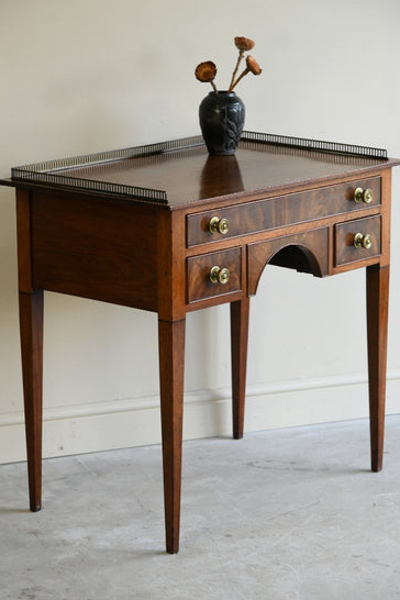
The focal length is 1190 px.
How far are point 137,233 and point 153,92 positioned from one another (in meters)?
0.83

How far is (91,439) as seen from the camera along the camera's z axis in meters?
3.63

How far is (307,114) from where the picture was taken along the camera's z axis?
3.71 metres

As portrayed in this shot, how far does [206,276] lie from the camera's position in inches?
112

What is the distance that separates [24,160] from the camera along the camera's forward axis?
3.40 metres

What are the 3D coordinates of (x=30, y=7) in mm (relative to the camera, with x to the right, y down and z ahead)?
(-475, -820, 3312)

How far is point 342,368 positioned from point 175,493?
45.8 inches

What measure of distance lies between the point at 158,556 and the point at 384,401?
86cm

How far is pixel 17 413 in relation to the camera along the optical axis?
3.53m

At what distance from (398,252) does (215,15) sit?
0.99 meters

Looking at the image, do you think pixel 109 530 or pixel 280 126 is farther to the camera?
pixel 280 126

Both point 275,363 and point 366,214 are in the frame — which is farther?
point 275,363

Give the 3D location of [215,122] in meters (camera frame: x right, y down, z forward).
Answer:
(0.04, -0.48, 3.21)

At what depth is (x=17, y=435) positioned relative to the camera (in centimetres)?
353

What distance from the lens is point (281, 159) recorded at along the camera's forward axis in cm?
324

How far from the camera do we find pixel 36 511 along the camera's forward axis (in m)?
3.22

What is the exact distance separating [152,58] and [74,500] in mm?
1301

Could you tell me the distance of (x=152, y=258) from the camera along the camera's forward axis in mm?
2802

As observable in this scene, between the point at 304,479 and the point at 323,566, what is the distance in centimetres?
55

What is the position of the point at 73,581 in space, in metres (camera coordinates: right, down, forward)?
(-0.30, 0.67, 2.81)

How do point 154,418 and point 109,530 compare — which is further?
point 154,418
